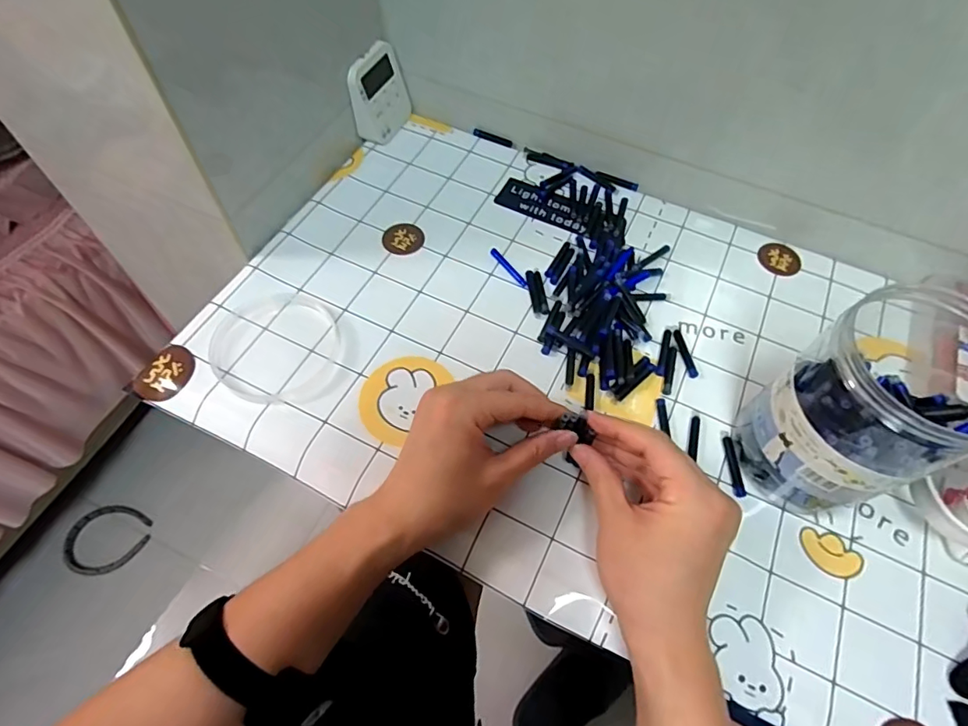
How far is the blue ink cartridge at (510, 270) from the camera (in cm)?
49.0
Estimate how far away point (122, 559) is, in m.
1.028
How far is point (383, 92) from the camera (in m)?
0.552
